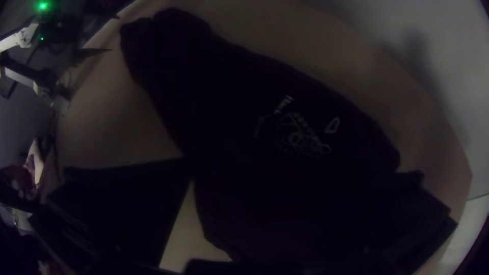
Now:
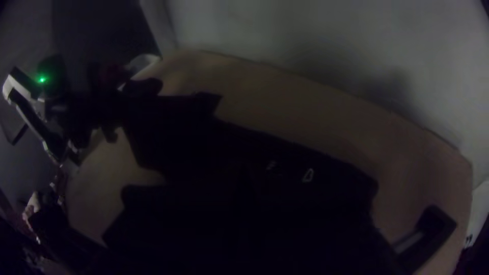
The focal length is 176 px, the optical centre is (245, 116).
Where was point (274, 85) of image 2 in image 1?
[294, 13]
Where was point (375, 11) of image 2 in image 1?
out of view
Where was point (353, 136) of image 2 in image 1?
[377, 91]
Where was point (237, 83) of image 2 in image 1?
[250, 5]
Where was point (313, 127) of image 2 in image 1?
[334, 68]
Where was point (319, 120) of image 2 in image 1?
[342, 62]
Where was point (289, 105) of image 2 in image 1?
[309, 37]
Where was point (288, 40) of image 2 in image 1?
out of view
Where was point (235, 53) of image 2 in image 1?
out of view
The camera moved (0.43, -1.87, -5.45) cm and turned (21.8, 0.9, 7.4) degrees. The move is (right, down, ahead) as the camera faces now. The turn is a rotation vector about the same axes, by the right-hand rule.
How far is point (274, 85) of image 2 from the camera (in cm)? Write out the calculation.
Same point in image 1: (294, 13)
Lens distortion: too large to triangulate
Depth by eye ≈ 42.8 cm
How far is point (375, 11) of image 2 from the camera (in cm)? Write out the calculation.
Same point in image 1: out of view, so can't triangulate
Depth by eye ≈ 26.5 cm
